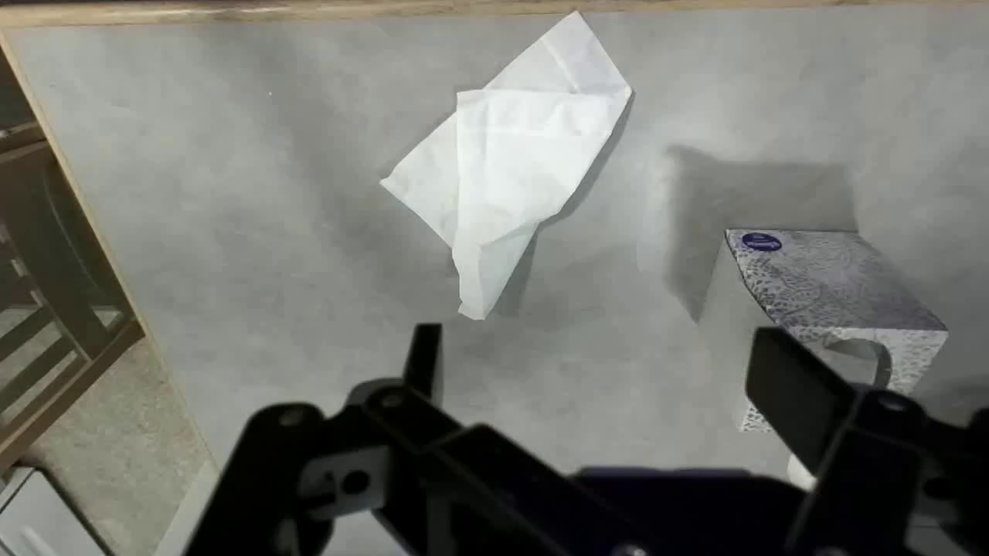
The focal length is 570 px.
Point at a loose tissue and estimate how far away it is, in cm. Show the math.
Position in the image: (521, 157)
Edges: (442, 238), (605, 51)
Apparent span = sqrt((605 - 442)**2 + (238 - 51)**2) = 248 px
Physical span ~ 20.5 cm
Distance = focal length * physical span / apparent span = 570 * 20.5 / 248 = 47.1 cm
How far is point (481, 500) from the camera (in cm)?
8.3
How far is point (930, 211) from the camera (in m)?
0.477
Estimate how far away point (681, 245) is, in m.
0.513
